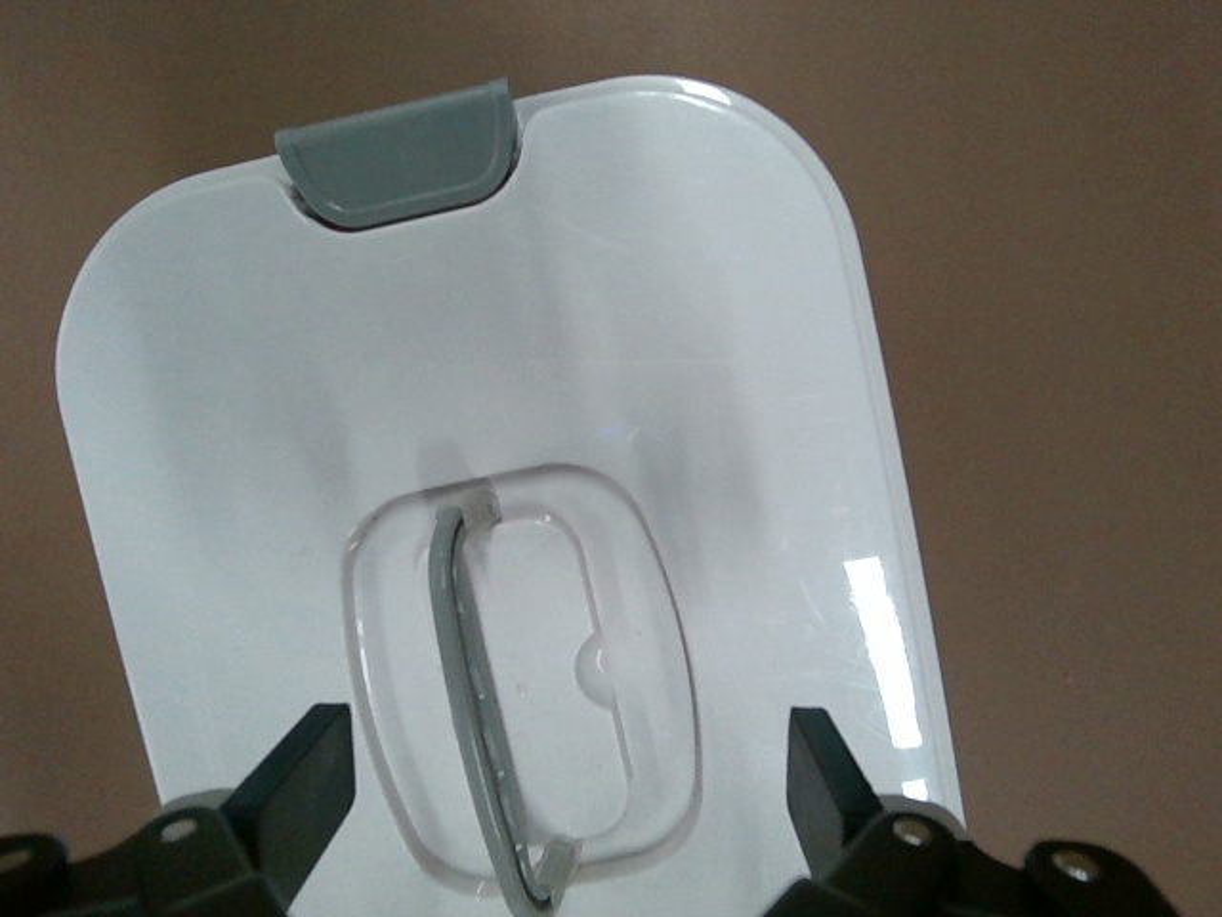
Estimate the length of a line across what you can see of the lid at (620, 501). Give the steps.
Physical span ≈ 23.1 cm
Endpoints: (112, 603), (897, 446)
Span in pixels = √((897 - 112)² + (603 - 446)²) = 801 px
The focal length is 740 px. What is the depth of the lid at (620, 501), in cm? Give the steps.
Depth = focal length · physical span / span in pixels = 740 · 23.1 / 801 = 21.3 cm
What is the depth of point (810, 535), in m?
0.208
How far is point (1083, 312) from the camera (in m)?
0.351
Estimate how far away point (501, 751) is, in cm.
21.7
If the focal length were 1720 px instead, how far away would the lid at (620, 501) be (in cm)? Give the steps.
Depth = focal length · physical span / span in pixels = 1720 · 23.1 / 801 = 49.6 cm
